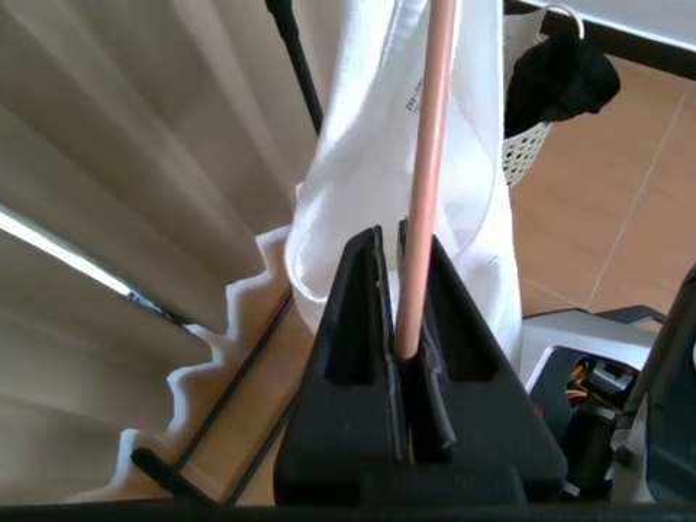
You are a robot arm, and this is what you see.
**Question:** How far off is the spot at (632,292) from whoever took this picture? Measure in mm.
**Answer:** Roughly 1130 millimetres.

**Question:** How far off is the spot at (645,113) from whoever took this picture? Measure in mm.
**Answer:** Roughly 1341 millimetres.

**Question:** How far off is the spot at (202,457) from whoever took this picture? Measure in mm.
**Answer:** Roughly 1164 millimetres.

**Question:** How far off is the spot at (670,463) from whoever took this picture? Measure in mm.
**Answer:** Roughly 254 millimetres.

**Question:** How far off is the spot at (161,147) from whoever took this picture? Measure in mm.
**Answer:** Roughly 816 millimetres.

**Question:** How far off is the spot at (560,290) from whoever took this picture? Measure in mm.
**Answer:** Roughly 1168 millimetres.

